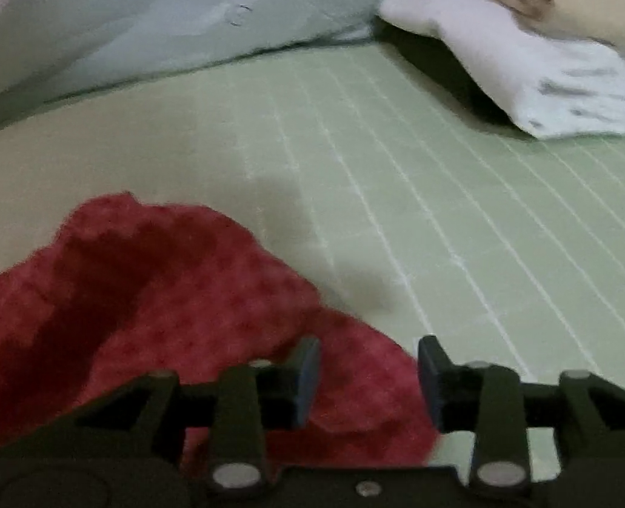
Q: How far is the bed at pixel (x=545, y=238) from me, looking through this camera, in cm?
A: around 28.2 cm
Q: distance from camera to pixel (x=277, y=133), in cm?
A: around 40.0 cm
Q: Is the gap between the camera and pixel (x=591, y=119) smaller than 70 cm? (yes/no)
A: yes
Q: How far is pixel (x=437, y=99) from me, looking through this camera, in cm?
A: around 42.9 cm
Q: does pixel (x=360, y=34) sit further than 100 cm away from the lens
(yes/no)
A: no
